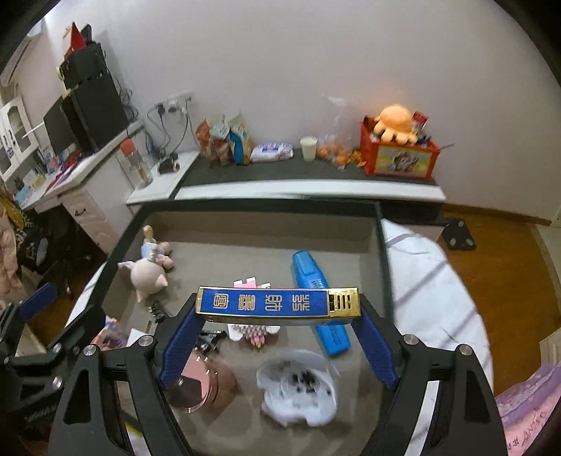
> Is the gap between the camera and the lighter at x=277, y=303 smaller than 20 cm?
Yes
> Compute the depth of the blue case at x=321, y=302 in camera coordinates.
10 cm
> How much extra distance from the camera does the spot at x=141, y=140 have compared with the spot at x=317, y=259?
72 cm
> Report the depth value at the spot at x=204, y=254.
25 cm
